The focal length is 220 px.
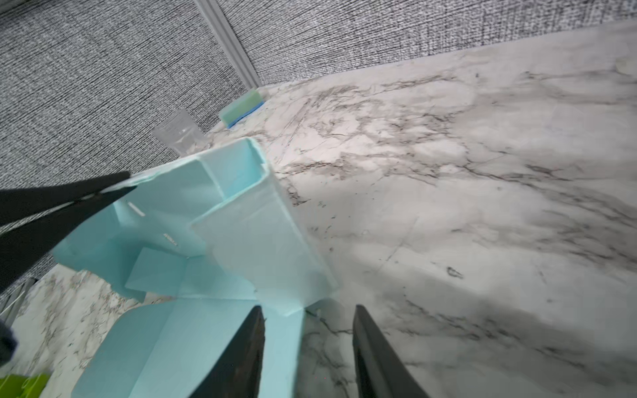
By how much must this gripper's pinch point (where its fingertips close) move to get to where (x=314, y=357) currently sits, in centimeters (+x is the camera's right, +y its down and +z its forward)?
(0.5, 4.7, 4.5)

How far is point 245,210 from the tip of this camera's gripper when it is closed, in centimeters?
5.0

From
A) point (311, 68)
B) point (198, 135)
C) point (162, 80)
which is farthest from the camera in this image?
point (162, 80)

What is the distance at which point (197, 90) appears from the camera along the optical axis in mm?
663

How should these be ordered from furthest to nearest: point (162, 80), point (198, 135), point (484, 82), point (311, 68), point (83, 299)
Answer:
point (162, 80), point (311, 68), point (198, 135), point (83, 299), point (484, 82)

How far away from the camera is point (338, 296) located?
0.157 metres

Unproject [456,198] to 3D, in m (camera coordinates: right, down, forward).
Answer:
(0.109, 0.005, 0.164)

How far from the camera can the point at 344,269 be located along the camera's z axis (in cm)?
16.9

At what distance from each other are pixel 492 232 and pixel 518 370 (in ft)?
0.223

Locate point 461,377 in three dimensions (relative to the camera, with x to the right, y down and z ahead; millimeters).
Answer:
(72, 83, 105)

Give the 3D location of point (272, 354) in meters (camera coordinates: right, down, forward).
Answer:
(-0.024, 0.103, 0.149)

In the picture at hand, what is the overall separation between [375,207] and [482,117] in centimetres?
12.5

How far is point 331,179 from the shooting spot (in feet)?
0.804

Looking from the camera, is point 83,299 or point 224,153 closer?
point 224,153

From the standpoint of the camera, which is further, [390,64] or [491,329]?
[390,64]

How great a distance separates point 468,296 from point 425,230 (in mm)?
46

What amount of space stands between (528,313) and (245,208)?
144 mm

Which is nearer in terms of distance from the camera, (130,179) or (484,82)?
(130,179)

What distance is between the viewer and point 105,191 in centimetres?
13.1

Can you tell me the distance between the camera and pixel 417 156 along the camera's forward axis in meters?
0.208

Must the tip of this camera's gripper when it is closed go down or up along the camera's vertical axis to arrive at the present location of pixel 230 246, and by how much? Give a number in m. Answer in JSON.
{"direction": "up", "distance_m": 0.026}

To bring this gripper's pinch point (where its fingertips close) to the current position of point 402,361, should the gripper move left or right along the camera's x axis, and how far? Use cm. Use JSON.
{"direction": "right", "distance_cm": 5.1}

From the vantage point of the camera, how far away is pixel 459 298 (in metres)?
0.125

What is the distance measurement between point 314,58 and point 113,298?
21.82 inches

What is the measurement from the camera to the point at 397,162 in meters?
0.215

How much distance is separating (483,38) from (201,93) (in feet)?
2.212

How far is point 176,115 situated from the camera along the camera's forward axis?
48.0cm
